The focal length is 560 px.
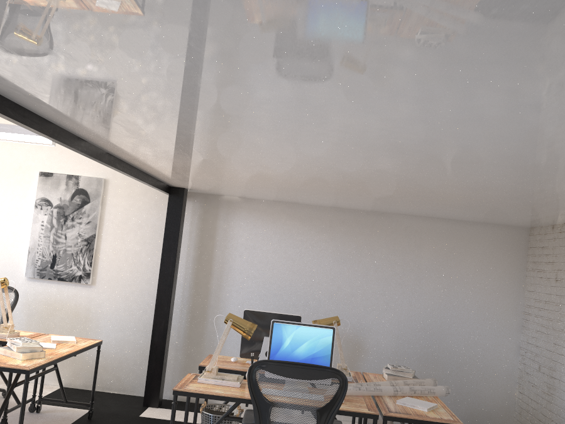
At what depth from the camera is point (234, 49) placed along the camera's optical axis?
169cm

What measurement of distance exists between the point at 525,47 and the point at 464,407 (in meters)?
5.29

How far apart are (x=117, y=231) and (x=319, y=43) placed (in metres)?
5.09

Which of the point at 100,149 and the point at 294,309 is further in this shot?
the point at 294,309

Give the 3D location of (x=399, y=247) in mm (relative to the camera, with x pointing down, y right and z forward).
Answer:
(388, 1278, 6074)

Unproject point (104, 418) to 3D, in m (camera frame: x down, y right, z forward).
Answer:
(1.92, -1.67, 5.19)

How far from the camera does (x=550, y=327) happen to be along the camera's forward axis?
526 centimetres

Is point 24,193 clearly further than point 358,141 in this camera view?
Yes

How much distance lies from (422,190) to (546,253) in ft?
7.14

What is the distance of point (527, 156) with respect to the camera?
266 cm

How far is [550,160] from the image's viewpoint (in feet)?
8.84

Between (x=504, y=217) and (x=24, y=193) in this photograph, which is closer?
(x=504, y=217)

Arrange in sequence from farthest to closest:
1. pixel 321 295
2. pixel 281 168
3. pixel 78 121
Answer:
pixel 321 295, pixel 281 168, pixel 78 121

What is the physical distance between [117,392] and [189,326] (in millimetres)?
1064

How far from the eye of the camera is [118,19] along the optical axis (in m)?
1.56

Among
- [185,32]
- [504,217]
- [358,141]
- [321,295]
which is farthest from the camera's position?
[321,295]

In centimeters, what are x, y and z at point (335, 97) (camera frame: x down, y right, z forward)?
(-42, 19, 206)

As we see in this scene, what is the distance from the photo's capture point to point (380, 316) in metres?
6.02

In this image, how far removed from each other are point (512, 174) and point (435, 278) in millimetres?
3052

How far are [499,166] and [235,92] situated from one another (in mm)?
1582

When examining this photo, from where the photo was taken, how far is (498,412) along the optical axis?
5.88 meters

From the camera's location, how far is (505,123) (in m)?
2.15

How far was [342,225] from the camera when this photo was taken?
612 cm
